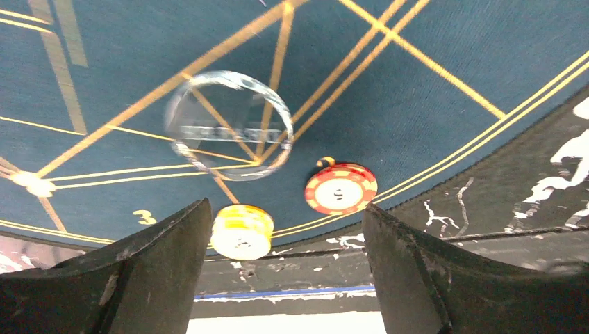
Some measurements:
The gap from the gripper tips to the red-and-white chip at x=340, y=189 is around 4.6 centimeters.
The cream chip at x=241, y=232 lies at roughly 20.1 centimeters from the camera.
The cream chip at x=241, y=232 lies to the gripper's left.
